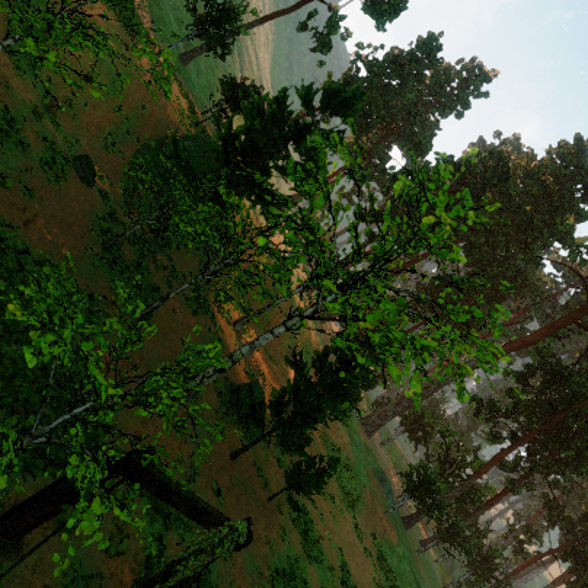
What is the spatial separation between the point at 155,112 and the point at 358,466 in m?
30.9

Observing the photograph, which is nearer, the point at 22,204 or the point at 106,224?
the point at 22,204

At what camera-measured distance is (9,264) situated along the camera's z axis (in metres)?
13.9

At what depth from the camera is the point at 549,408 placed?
4537cm

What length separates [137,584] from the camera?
1112 centimetres

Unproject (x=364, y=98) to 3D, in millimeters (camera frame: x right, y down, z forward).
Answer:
(3782, -10506, 23415)

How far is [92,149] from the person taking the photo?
81.8ft

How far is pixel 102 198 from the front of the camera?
22.6 metres

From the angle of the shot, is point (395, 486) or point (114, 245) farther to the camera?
point (395, 486)

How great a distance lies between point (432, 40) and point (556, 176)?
20.6m

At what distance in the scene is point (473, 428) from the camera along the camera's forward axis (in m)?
73.1

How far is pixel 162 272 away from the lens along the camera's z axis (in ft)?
81.6

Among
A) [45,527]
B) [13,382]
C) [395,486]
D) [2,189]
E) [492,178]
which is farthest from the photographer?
[395,486]

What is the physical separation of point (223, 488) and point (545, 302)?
57931mm

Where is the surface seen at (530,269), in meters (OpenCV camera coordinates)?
(30.26, -3.36, 58.03)

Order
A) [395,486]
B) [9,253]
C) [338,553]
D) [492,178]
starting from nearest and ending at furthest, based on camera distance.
[9,253] → [338,553] → [492,178] → [395,486]

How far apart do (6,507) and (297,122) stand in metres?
18.5

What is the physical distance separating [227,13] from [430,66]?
2311cm

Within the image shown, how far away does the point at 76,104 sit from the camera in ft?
78.1

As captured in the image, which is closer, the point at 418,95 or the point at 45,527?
the point at 45,527

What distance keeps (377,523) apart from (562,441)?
19.2m

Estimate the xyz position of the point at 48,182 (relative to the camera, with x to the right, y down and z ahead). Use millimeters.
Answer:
(-9528, -4471, 18238)

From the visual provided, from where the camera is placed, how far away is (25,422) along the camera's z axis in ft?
36.6
